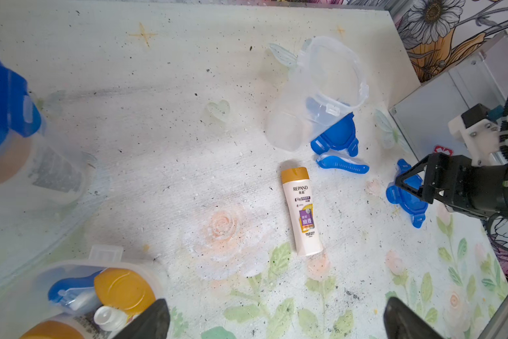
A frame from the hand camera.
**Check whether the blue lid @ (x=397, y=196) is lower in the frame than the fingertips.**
No.

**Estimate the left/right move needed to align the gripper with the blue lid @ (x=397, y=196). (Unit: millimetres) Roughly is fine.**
228 millimetres right, roughly.

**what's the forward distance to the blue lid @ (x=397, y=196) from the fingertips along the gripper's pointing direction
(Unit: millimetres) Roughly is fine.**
305 millimetres forward.

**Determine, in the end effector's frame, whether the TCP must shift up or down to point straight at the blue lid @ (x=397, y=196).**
Go down.

